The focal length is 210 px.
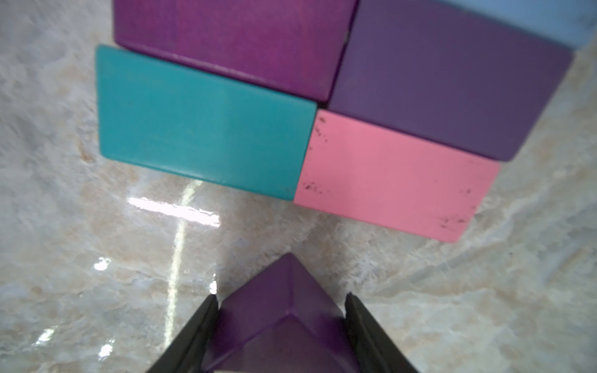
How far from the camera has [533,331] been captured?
0.369 ft

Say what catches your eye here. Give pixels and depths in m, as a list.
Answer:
- matt pink block (394, 180): 0.068 m

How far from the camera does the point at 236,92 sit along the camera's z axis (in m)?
0.06

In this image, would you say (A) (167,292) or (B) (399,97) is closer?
(B) (399,97)

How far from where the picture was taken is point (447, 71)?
58 mm

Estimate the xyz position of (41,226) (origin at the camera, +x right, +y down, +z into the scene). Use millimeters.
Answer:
(-102, 16, 88)

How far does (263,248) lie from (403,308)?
7.8cm

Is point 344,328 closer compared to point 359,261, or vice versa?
point 344,328

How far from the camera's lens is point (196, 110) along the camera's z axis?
6.1 centimetres

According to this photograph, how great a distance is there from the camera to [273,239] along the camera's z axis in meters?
0.09

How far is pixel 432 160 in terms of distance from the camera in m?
0.07

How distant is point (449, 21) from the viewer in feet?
0.18

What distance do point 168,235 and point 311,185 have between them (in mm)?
65

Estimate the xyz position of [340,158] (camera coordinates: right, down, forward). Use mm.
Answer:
(17, -8, 66)

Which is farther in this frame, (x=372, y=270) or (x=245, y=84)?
(x=372, y=270)

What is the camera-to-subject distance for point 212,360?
0.215ft

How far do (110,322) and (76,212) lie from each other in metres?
0.06

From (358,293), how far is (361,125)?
0.08m
